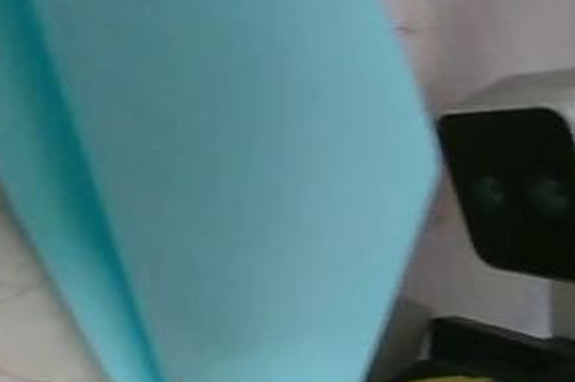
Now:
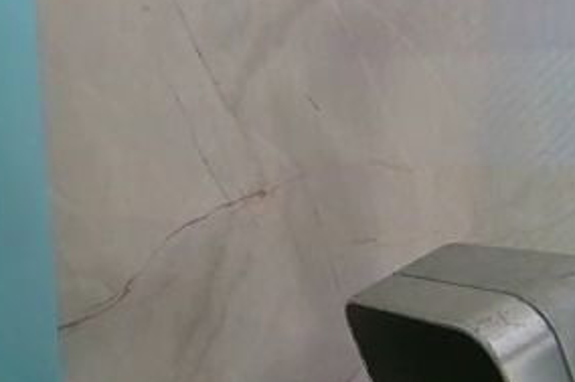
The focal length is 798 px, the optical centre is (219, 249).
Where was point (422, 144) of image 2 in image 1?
[533, 45]
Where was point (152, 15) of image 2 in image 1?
out of view
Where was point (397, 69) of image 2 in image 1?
out of view
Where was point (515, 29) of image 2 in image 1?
out of view
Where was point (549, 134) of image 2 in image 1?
out of view
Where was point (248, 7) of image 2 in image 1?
out of view
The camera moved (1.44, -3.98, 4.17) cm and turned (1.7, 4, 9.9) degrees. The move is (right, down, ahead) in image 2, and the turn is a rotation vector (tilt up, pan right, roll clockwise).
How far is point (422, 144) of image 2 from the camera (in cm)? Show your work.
Same point in image 1: (533, 45)
Lens distortion: small
Corrected for the turn = (533, 45) rotated by (-1.7, -4, -9.9) degrees = (432, 30)
Parallax in y = 30 - 144 = -114 px
Pixels from centre = 30 - 249 = -219 px
Depth = (focal length * move down - pixels from centre * move ahead) / parallax = (798 * (-3.98) - (-219) * 4.17) / (-114) = (-3176.04 - (-913.23)) / (-114) = -2262.81 / (-114) = 19.8 cm
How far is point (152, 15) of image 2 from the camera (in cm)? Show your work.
Same point in image 1: out of view, so can't triangulate
Estimated depth ~ 11.5 cm
